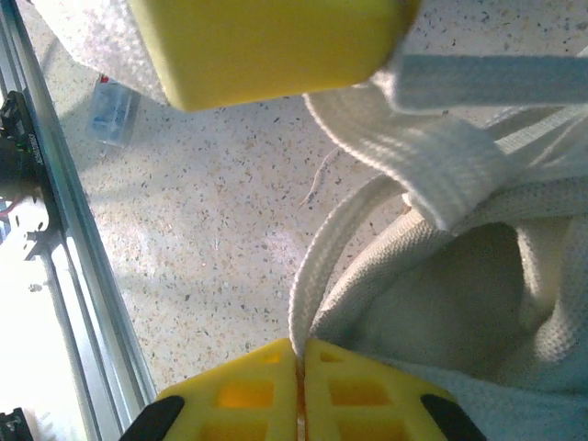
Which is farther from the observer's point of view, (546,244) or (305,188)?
(305,188)

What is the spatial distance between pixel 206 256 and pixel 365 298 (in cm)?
16.2

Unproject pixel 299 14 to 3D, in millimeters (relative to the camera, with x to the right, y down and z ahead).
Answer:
(0, -27, 46)

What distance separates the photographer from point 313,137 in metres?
0.20

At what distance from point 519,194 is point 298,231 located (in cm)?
12.8

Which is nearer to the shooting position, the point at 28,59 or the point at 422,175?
the point at 422,175

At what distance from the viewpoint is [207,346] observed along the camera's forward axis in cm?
23.2

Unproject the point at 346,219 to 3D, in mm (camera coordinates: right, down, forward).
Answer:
(13, -1, 91)

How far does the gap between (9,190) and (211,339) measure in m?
0.29

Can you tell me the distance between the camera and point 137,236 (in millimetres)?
280

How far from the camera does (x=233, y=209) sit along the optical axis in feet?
0.76

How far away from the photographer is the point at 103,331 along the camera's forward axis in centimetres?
29.3

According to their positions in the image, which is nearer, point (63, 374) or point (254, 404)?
point (254, 404)

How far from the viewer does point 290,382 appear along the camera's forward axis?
0.07m

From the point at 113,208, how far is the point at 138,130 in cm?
6.8

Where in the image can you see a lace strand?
[311, 277]

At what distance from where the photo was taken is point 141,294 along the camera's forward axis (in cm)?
27.1

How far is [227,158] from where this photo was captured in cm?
23.7
